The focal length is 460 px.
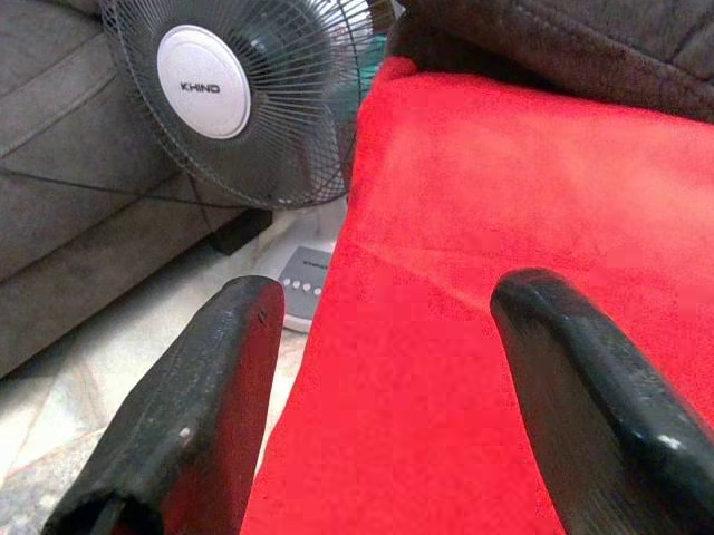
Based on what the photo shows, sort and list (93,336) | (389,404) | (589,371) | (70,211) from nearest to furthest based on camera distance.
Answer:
(589,371)
(389,404)
(70,211)
(93,336)

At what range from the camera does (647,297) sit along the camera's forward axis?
0.571 ft

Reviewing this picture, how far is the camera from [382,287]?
24.4 centimetres

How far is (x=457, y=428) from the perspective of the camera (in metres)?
0.204

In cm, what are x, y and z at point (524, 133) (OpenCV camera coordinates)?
(7.8, -6.2, 21.4)

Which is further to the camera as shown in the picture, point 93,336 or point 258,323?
point 93,336

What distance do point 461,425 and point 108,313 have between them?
761mm

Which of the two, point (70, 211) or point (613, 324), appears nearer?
point (613, 324)

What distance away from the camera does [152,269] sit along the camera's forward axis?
723 mm

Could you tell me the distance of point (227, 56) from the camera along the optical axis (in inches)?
15.47

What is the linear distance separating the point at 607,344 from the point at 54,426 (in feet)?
2.559

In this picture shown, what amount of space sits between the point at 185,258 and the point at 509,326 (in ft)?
2.824

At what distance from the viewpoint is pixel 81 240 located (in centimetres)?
60.3

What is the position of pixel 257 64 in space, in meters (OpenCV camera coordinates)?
(-0.093, -0.178, 0.403)

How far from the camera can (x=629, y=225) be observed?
18.2 cm

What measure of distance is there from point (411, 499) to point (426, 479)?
1.3cm

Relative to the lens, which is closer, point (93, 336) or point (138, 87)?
point (138, 87)

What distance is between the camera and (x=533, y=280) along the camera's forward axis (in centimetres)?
9.3

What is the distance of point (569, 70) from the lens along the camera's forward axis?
0.706ft

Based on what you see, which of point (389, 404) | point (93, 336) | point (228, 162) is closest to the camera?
point (389, 404)

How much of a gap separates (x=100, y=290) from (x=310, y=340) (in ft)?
1.741

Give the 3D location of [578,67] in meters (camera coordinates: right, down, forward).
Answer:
(0.102, -0.092, 0.211)

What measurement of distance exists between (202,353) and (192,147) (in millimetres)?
470
